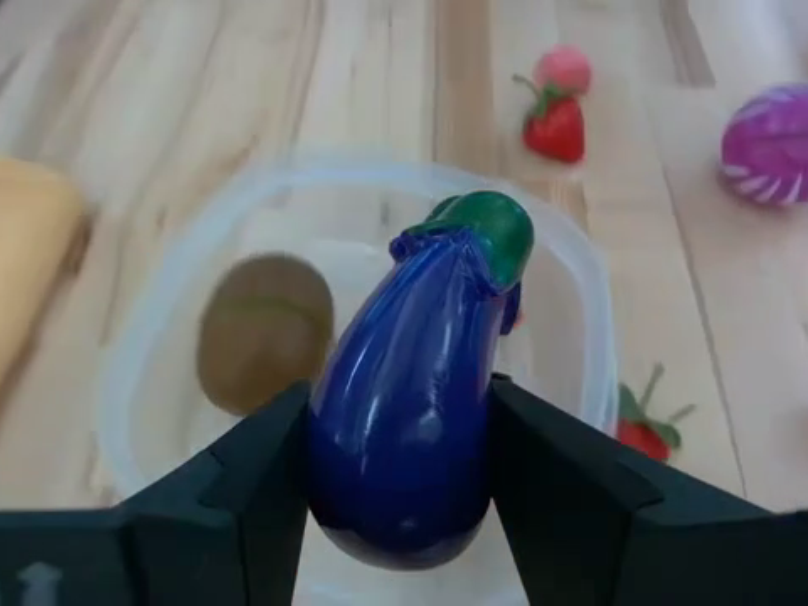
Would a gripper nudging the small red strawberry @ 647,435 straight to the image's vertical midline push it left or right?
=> Left
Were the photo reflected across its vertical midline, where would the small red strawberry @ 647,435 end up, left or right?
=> Left
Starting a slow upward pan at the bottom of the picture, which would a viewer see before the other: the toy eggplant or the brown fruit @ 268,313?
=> The toy eggplant
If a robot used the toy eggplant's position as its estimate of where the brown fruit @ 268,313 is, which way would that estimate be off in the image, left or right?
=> Right
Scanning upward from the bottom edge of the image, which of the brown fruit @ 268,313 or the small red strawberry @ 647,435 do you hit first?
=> The small red strawberry
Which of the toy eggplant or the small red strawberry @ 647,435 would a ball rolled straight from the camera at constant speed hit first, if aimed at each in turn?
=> The toy eggplant
